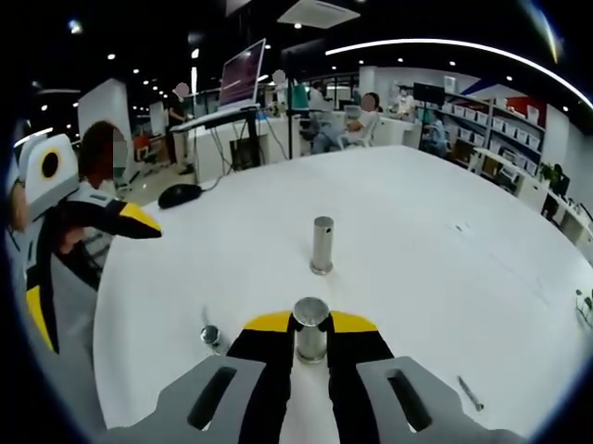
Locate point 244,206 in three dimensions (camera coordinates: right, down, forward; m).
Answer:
(-0.113, -0.035, 0.344)

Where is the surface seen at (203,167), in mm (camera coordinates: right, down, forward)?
(-1034, -587, 1726)

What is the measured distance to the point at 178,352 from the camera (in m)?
0.125

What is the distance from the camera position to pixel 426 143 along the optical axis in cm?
323.1

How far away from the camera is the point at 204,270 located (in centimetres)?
21.5

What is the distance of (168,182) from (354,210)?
10.876 ft

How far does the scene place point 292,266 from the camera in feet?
0.736

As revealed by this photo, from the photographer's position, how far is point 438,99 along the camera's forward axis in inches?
93.20

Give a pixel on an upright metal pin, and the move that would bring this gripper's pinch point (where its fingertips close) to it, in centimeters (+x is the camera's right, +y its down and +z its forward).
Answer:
[312, 331], offset (0.0, 0.0, -2.2)

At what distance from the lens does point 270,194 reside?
38.1 centimetres

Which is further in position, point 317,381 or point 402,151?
point 402,151

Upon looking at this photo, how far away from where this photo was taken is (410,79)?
139.72 inches

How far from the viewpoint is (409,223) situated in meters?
0.294

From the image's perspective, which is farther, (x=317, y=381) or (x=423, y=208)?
(x=423, y=208)

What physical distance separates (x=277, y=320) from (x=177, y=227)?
294 millimetres

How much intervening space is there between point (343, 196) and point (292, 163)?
0.240 meters

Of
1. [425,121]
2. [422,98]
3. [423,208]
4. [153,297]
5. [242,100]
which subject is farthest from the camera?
[425,121]

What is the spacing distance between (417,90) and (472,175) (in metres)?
3.328
